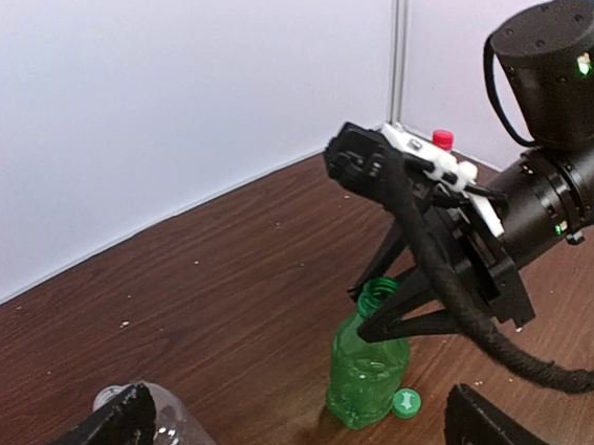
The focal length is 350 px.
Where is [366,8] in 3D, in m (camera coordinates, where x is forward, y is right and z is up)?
(0.685, 0.156, 0.482)

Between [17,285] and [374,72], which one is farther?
[374,72]

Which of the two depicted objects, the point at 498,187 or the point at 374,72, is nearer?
the point at 498,187

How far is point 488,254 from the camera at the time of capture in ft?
0.510

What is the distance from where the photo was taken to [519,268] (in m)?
0.175

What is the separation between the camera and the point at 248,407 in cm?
32.4

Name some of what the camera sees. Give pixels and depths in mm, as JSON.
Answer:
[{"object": "green bottle", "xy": [368, 371], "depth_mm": 237}]

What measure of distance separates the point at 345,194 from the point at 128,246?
15.12 inches

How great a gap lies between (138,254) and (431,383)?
452 mm

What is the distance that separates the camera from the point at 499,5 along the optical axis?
0.552m

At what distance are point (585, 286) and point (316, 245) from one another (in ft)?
1.405

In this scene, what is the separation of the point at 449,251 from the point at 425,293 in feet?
0.093

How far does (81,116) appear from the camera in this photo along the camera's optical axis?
442mm

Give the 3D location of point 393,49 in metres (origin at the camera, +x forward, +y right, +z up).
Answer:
(0.794, 0.243, 0.436)

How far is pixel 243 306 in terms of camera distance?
1.420 feet

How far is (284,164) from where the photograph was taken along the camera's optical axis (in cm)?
72.5

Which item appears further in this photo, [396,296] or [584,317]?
[584,317]

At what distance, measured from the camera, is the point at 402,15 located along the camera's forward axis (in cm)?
73.4
